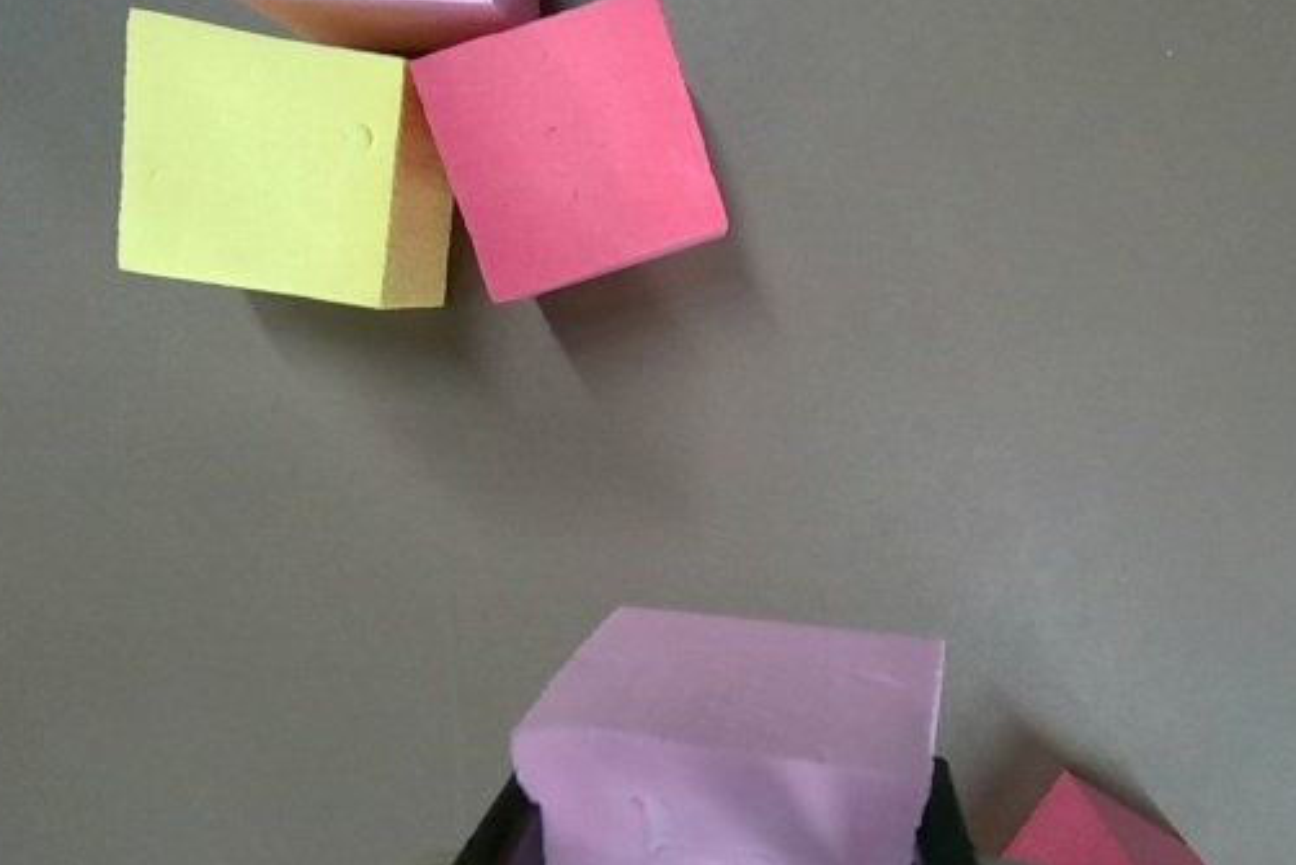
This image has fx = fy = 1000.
Would a rightward swipe starting at the yellow block seen at column 280, row 158, as seen by the camera, head toward the pink block seen at column 566, row 130? yes
Want the yellow block seen at column 280, row 158 farther from the image centre? Push it from which side, left or right? right
